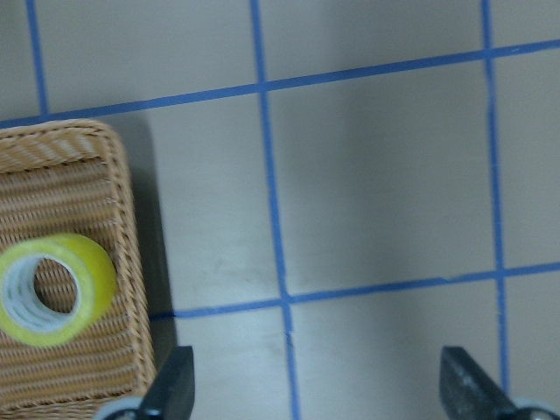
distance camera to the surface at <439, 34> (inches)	17.8
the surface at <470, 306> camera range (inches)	19.1
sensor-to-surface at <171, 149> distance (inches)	18.1
